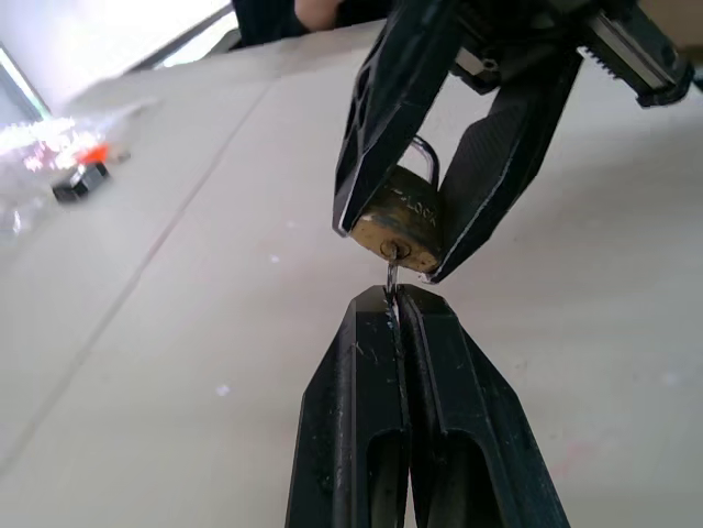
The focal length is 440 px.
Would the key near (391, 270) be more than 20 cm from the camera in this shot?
No

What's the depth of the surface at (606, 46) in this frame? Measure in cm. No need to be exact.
11 cm

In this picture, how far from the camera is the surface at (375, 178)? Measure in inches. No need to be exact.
4 in

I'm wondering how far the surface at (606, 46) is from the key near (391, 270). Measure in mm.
82 mm

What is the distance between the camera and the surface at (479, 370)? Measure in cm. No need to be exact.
7 cm

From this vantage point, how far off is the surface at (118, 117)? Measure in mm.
542 mm

